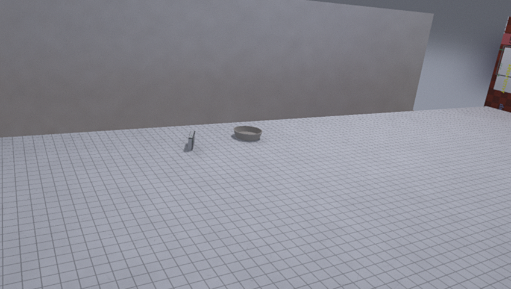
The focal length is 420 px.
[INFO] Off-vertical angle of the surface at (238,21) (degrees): 0 deg
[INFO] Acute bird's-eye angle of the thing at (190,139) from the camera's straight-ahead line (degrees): 4 deg
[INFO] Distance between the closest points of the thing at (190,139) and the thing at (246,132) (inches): 4in
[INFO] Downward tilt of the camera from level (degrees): 19 deg
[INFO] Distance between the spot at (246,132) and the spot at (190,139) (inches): 8in
